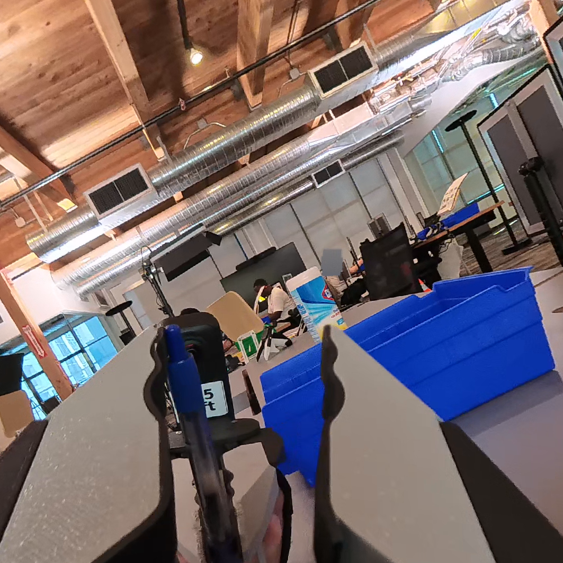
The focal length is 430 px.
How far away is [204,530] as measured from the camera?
149 millimetres

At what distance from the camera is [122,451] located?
0.076 meters

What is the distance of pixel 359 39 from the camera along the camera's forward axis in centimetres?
542.7

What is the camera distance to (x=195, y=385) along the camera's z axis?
0.457 ft
